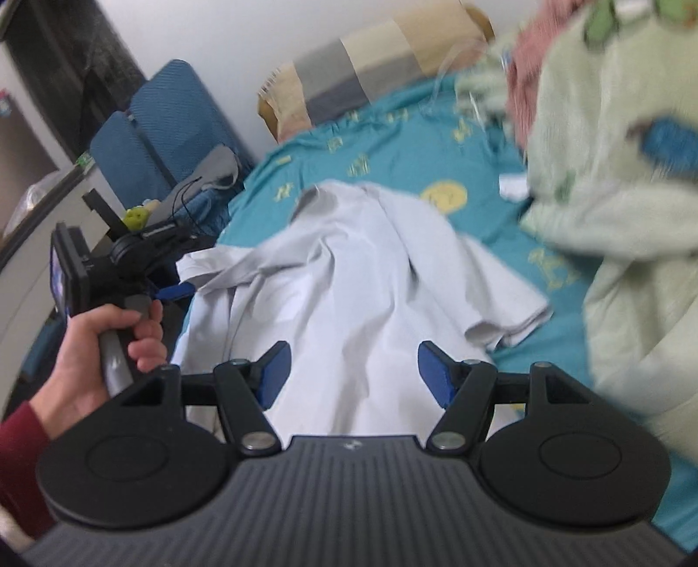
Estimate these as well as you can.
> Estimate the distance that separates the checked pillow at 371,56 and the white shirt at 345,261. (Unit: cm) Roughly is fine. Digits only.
73
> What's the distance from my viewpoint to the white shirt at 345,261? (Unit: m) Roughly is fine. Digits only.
0.36
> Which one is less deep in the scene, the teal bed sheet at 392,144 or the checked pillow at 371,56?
teal bed sheet
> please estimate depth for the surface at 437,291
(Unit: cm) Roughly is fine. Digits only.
25
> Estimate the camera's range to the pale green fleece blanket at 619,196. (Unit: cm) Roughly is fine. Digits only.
16
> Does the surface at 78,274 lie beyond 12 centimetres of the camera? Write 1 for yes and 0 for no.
1
